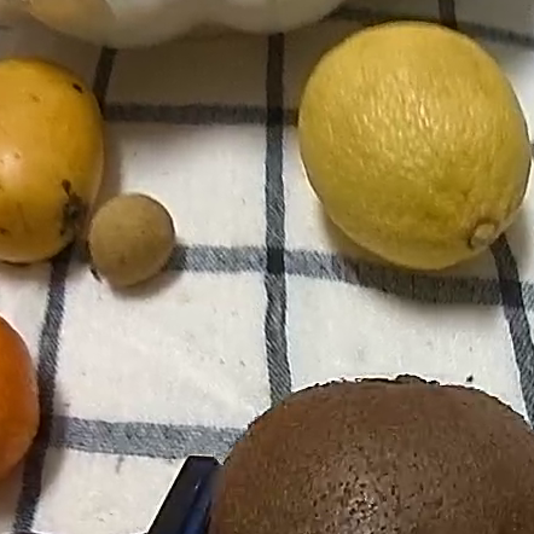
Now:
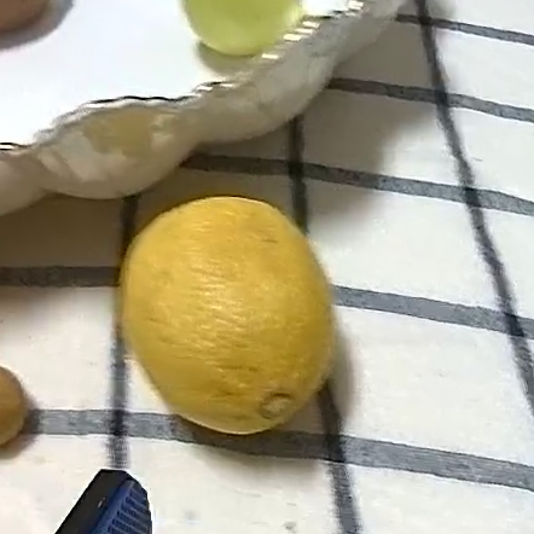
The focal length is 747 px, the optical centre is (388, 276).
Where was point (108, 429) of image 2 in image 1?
[263, 267]
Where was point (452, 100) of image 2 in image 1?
out of view
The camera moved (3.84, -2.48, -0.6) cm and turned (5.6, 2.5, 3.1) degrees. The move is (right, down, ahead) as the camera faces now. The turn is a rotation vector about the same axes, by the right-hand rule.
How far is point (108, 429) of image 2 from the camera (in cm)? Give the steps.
In image 1: (263, 267)
Lens distortion: too large to triangulate
Depth by eye ≈ 19.6 cm
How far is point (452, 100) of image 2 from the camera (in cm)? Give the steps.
In image 1: out of view, so can't triangulate
Depth by eye ≈ 28.3 cm
